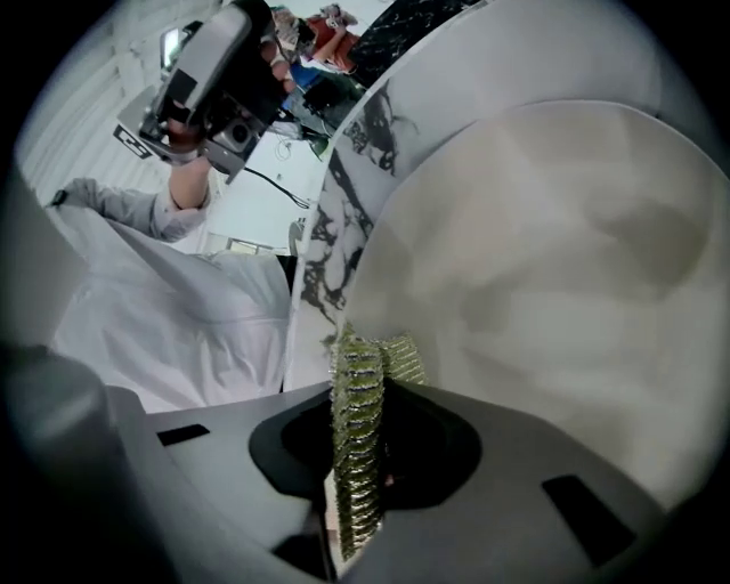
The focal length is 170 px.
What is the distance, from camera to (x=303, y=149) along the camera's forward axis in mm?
2323

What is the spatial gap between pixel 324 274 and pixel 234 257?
302 mm

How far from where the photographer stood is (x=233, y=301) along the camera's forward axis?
0.28 metres

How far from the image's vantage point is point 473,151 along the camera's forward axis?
115 mm

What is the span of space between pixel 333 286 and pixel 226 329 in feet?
0.88

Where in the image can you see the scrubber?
(362, 371)

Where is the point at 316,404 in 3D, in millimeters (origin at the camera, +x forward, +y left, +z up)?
(71, 24, -51)

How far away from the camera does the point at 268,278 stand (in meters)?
0.32

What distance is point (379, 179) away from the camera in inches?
7.07

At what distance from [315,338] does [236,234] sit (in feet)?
12.97

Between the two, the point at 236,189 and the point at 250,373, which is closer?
the point at 250,373

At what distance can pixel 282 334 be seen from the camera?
30.9 centimetres

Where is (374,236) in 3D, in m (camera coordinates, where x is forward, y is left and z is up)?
(0.170, -0.007, 0.059)

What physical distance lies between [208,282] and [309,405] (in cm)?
34.6

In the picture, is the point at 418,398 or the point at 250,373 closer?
the point at 418,398

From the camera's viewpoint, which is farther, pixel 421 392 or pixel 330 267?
pixel 330 267

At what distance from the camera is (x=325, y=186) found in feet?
0.46

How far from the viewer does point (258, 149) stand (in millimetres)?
2223
